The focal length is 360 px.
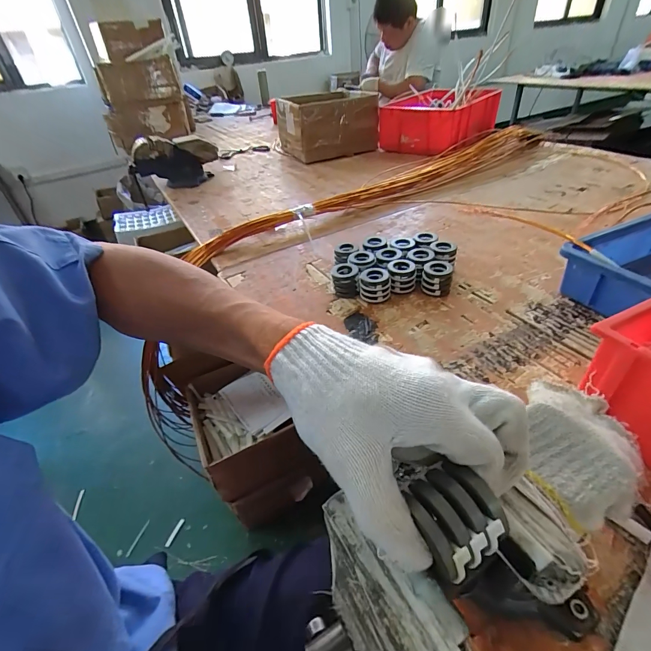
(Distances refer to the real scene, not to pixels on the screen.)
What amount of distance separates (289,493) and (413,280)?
773mm

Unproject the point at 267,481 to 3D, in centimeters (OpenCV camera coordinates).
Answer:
(-16.3, 43.6, 99.2)

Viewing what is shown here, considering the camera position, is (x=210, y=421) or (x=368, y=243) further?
(x=210, y=421)

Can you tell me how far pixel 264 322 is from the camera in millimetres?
238

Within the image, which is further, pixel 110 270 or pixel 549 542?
pixel 110 270

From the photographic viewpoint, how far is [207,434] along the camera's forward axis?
3.367ft

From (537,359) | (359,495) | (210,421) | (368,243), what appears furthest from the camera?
(210,421)

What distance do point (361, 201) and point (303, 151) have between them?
2.008ft

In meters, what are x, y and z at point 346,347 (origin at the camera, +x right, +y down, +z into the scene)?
(0.013, 0.014, 0.217)

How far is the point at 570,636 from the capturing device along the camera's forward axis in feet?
0.836

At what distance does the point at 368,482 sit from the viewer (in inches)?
7.05

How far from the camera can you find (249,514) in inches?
39.98

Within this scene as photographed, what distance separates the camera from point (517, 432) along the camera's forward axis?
0.663 feet

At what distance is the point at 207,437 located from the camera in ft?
3.380

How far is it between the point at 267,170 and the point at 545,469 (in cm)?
137.2

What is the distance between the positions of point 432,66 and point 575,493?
251.1cm

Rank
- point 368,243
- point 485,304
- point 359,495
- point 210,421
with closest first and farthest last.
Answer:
point 359,495, point 485,304, point 368,243, point 210,421

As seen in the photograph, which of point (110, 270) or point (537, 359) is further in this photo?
point (537, 359)

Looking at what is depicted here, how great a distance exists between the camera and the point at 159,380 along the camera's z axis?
1038 millimetres

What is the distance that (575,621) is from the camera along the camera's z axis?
0.254 metres

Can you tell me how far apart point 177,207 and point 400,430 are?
117.2 centimetres

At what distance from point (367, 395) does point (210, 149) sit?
1.399m

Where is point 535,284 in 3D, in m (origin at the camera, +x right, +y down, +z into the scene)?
(0.359, -0.070, 0.608)
